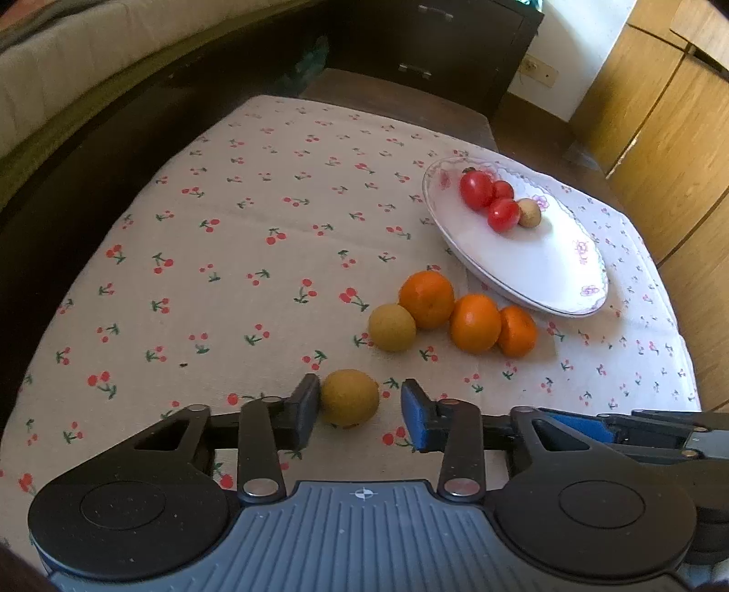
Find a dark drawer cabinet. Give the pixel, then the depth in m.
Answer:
(433, 49), 0.719 m

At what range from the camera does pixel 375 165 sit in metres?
0.302

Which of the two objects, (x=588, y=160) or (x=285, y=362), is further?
(x=588, y=160)

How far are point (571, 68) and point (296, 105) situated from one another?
4.233ft

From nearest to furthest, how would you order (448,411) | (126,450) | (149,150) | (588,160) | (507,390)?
(126,450) → (448,411) → (507,390) → (149,150) → (588,160)

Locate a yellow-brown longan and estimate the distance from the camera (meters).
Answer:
(348,398), 0.140 meters

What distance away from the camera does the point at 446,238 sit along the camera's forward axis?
0.700 feet

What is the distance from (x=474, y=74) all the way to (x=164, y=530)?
105.9 cm

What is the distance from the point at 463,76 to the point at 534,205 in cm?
75.6

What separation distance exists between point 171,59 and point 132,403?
32.5 cm

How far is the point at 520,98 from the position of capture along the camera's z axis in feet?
3.533

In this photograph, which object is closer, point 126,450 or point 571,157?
point 126,450

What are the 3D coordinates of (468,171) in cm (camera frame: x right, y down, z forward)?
(9.5, -12.4, 28.2)

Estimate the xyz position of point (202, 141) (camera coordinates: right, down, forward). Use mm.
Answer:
(-148, -154, 262)

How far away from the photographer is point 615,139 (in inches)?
32.34

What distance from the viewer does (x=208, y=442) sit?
0.083 meters

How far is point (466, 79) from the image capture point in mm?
778

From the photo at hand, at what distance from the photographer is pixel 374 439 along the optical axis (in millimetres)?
163

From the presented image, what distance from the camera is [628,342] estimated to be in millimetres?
253
